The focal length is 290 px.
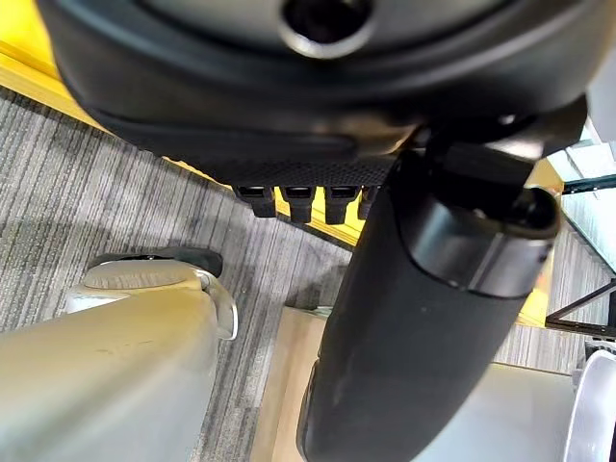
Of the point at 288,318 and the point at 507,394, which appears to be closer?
the point at 507,394

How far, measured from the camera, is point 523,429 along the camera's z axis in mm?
253

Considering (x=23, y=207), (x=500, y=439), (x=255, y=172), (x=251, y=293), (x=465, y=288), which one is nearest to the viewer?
(x=465, y=288)

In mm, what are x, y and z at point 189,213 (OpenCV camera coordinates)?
(-242, -55, 530)

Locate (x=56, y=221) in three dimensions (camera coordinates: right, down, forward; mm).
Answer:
(-408, -33, 446)

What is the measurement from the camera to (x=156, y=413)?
0.365 feet

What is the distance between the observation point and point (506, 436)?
26.2 cm

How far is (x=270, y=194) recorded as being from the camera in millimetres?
127

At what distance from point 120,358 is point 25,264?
1.602 feet

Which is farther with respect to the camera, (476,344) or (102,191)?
(102,191)

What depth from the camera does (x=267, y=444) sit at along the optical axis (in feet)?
1.86

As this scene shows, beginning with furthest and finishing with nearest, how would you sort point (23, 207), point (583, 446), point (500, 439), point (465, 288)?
point (23, 207) → point (500, 439) → point (583, 446) → point (465, 288)

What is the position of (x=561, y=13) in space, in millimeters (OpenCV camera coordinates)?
(32, -31, 39)

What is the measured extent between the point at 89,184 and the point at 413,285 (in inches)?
22.30

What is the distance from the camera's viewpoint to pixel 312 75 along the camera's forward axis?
5.1 centimetres

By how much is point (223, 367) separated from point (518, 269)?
0.60 meters

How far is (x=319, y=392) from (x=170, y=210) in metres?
0.51

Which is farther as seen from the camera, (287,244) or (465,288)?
(287,244)

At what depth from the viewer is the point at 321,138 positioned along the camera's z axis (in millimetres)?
64

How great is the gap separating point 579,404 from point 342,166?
0.28 metres

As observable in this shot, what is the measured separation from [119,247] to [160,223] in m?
0.07

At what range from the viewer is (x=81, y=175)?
1.508ft

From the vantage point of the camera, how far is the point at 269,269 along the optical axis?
616 millimetres
